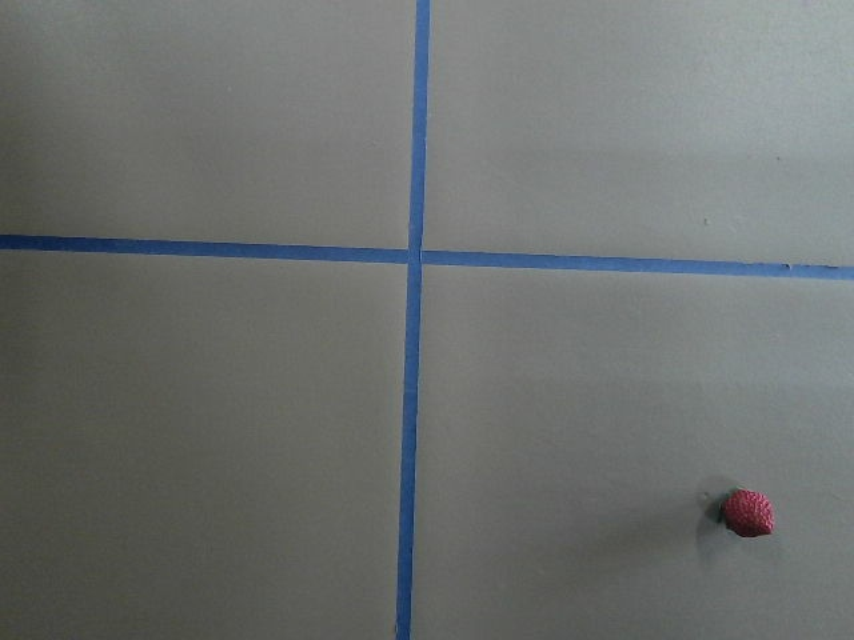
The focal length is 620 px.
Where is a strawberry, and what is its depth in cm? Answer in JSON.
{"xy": [749, 512], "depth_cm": 40.2}
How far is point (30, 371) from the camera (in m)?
0.419
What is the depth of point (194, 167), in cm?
43.0
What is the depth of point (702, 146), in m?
0.445
